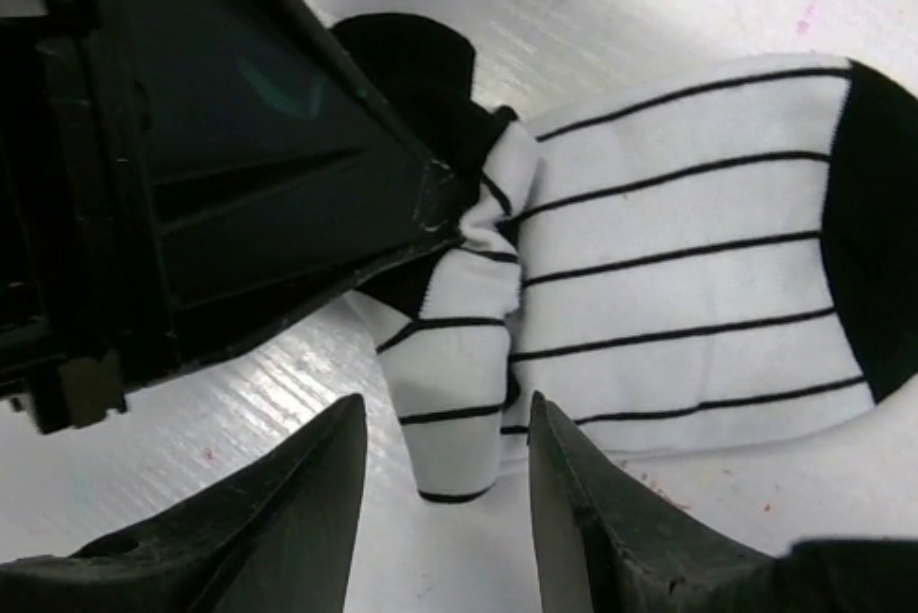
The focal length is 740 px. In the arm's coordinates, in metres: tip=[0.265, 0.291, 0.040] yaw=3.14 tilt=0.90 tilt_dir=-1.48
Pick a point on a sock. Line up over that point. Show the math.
Sock: at (744, 240)
Where the gripper would land: (450, 413)
Error right in the picture ≈ 0.064 m
Error up in the picture ≈ 0.039 m
Picture right, in the arm's axes = (cos(yaw), sin(yaw)) = (cos(3.14), sin(3.14)) = (-1.000, 0.002)
Picture up, in the arm's axes = (-sin(yaw), cos(yaw)) = (-0.002, -1.000)
Move = error right × picture right + error up × picture up = 0.064 × (-1.000, 0.002) + 0.039 × (-0.002, -1.000) = (-0.064, -0.039) m
New position = tip + move = (0.265, 0.291) + (-0.064, -0.039) = (0.201, 0.252) m
Length of the move = √((-0.064)² + (-0.039)²) = 0.075 m
Lined up to begin with (within 0.02 m)? 0.075 ≥ 0.02, so no
